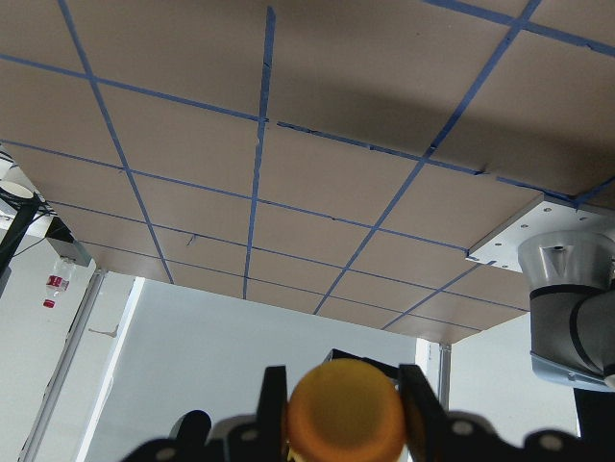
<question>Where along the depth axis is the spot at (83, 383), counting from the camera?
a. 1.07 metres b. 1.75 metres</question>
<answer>b.</answer>
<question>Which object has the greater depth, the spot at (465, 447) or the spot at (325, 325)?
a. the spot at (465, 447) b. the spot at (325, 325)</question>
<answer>b.</answer>
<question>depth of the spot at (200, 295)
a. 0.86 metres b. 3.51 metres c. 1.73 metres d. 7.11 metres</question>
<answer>c.</answer>
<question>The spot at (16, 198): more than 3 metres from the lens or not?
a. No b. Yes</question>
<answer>a.</answer>
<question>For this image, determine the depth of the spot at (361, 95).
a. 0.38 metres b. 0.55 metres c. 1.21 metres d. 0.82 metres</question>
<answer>b.</answer>
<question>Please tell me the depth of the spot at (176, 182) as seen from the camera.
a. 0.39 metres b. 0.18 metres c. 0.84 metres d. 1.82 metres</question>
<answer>c.</answer>
